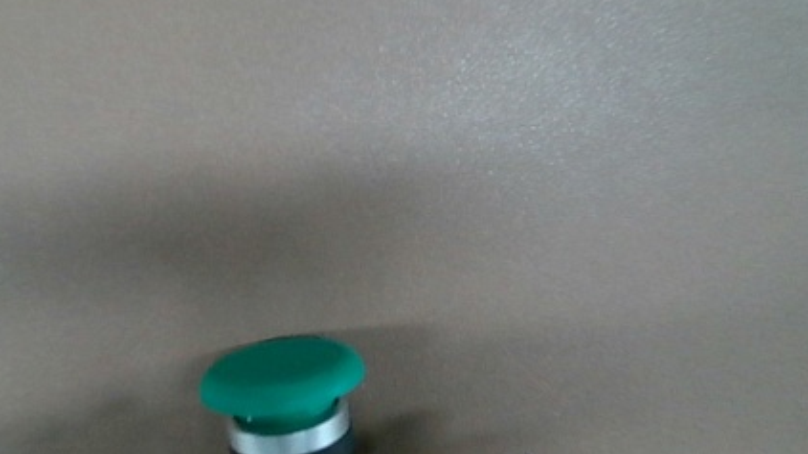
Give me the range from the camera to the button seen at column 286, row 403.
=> 16 centimetres
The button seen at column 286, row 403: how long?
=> 4 centimetres
